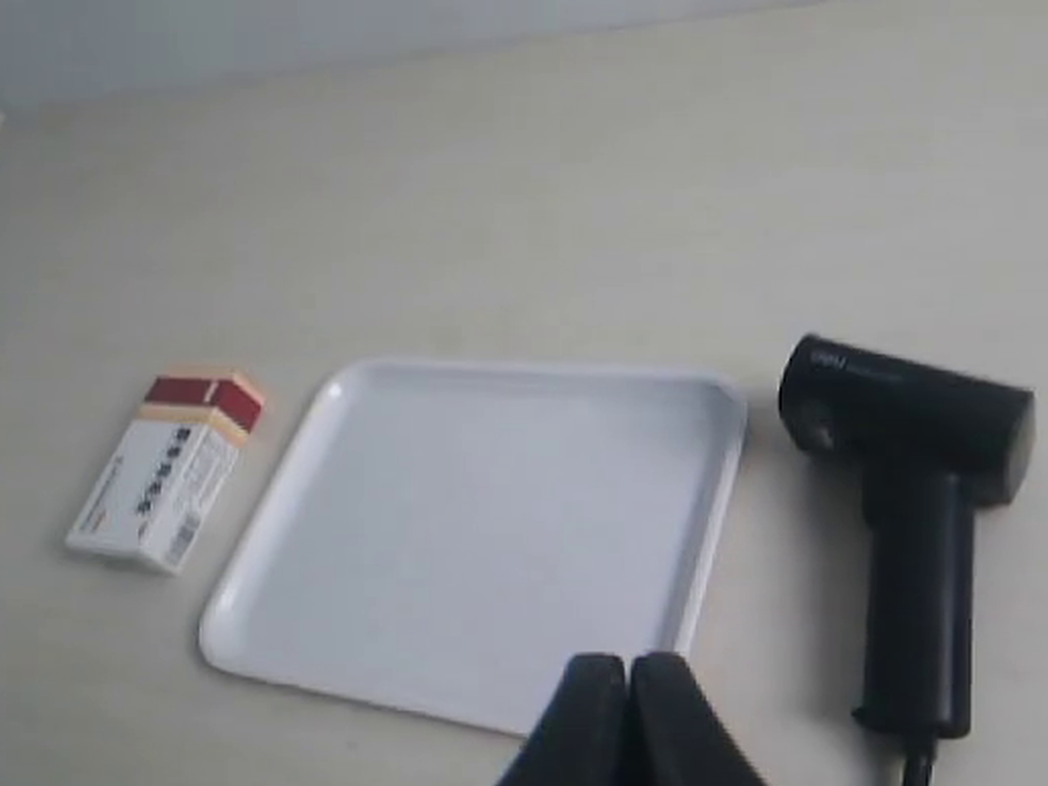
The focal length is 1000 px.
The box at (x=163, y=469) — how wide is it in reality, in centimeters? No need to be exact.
About 6 cm across.

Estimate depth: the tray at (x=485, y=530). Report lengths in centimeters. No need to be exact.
50 cm or so.

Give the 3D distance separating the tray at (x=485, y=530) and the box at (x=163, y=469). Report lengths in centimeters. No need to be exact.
Roughly 19 cm.

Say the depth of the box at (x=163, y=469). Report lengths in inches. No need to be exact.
The camera is 22 in from the box at (x=163, y=469).

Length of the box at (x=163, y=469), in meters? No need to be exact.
Roughly 0.11 m.

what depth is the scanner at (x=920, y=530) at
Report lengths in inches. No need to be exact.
The camera is 15 in from the scanner at (x=920, y=530).

